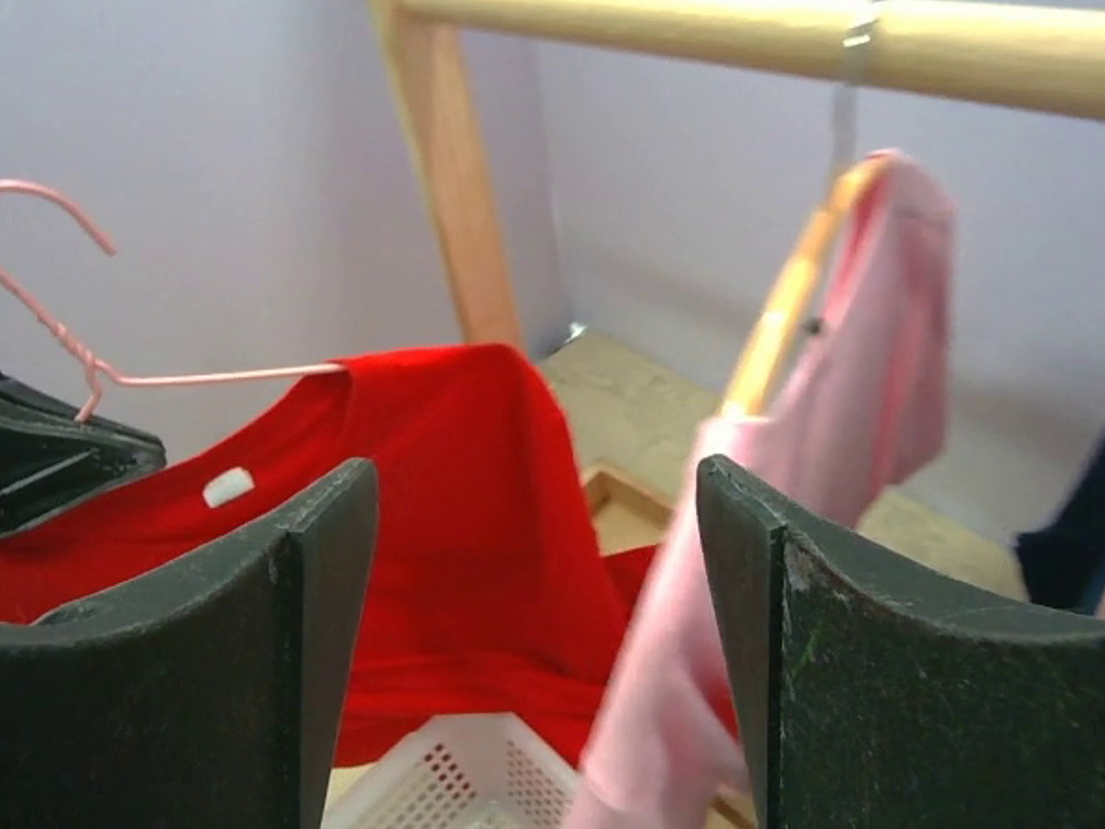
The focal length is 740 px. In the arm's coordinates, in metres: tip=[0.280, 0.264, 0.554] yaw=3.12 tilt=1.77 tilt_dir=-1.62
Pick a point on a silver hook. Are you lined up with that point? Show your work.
Silver hook: at (861, 30)
Spot straight below the gripper: (600, 765)
Offset right in the image ≈ 0.116 m
Offset up in the image ≈ 0.163 m
Image right, in the arm's axes = (cos(yaw), sin(yaw)) = (cos(3.12), sin(3.12)) = (-1.000, 0.022)
Image up, in the arm's axes = (-sin(yaw), cos(yaw)) = (-0.022, -1.000)
Move = offset right × image right + offset up × image up = 0.116 × (-1.000, 0.022) + 0.163 × (-0.022, -1.000) = (-0.120, -0.160) m
New position = tip + move = (0.280, 0.264) + (-0.120, -0.160) = (0.160, 0.104) m
Distance to move = √((-0.120)² + (-0.160)²) = 0.200 m
Lined up (within 0.02 m)? 0.200 ≥ 0.02, so no
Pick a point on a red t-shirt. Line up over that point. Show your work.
Red t-shirt: at (497, 609)
Spot straight below the gripper: (600, 765)
Offset right in the image ≈ -0.089 m
Offset up in the image ≈ 0.223 m
Image right, in the arm's axes = (cos(yaw), sin(yaw)) = (cos(3.12), sin(3.12)) = (-1.000, 0.022)
Image up, in the arm's axes = (-sin(yaw), cos(yaw)) = (-0.022, -1.000)
Move = offset right × image right + offset up × image up = -0.089 × (-1.000, 0.022) + 0.223 × (-0.022, -1.000) = (0.084, -0.225) m
New position = tip + move = (0.280, 0.264) + (0.084, -0.225) = (0.364, 0.039) m
Distance to move = √(0.084² + (-0.225)²) = 0.240 m
Lined up before the move (within 0.02 m)? 0.240 ≥ 0.02, so no
